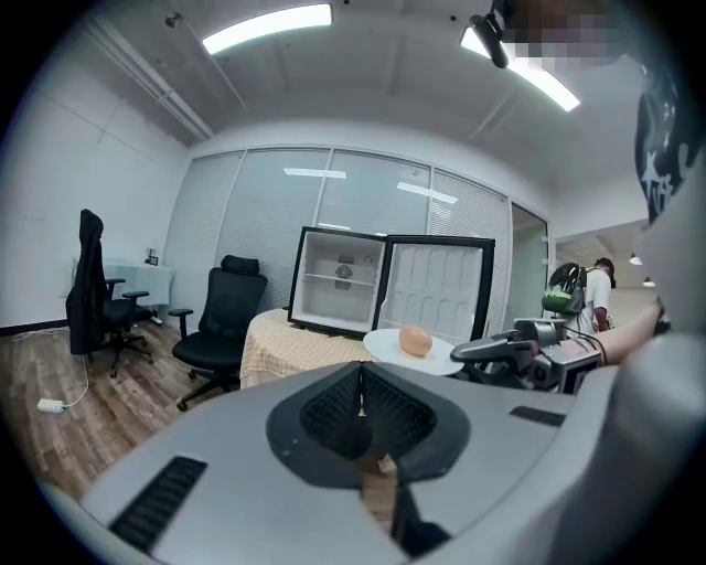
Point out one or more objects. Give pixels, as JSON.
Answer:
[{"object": "plate", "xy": [387, 345]}]

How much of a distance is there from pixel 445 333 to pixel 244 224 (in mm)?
1933

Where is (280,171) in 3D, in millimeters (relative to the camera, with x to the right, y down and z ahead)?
(-810, -1195, 1516)

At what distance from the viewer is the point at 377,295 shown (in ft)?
2.282

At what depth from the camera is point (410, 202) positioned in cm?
152.7

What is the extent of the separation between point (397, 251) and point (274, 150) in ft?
6.509

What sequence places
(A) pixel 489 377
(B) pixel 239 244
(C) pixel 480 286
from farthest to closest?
(B) pixel 239 244 → (C) pixel 480 286 → (A) pixel 489 377

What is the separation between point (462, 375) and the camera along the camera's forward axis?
194 millimetres

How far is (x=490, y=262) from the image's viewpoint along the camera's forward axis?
0.473m

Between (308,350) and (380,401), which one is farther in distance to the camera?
(308,350)

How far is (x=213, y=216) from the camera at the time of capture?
149.8 centimetres

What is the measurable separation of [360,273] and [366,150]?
1471 mm

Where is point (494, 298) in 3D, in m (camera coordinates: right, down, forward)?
(1.533, 0.182, 1.523)

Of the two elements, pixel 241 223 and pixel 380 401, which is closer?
pixel 380 401

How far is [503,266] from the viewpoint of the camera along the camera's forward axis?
1.532 m

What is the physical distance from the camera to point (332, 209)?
151.7cm

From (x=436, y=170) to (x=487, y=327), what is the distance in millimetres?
1815

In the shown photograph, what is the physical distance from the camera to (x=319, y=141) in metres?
1.511
